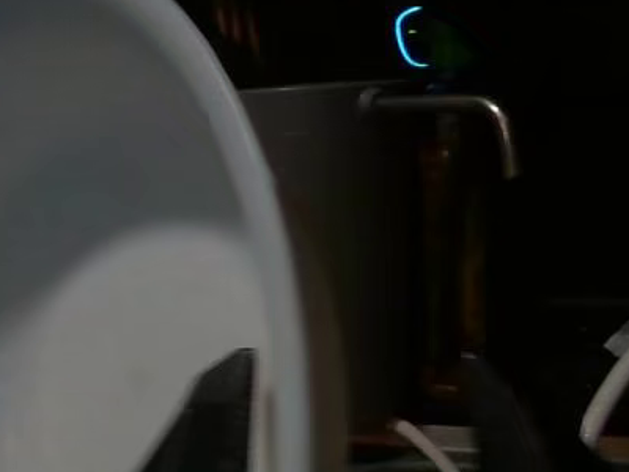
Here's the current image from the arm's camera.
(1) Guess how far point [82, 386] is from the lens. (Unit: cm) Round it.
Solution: 15 cm
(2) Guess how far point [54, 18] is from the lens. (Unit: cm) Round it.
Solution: 12 cm
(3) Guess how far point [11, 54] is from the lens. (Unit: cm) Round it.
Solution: 13 cm
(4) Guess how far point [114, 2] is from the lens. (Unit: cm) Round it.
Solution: 11 cm
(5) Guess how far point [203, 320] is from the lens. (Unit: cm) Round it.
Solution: 13 cm
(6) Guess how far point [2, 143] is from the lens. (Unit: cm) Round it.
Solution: 14 cm
